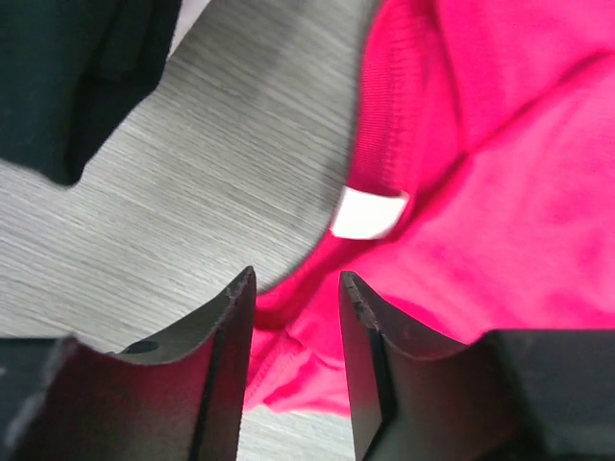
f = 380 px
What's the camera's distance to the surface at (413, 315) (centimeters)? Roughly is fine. Roughly 20 centimeters.
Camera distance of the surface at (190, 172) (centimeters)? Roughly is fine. Maybe 17 centimeters.
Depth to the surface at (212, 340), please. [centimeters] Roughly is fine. Close to 8 centimeters.
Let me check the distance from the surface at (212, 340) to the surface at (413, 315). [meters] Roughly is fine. 0.14 meters
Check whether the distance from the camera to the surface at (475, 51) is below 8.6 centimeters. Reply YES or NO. NO
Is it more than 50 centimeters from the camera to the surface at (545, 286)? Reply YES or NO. NO
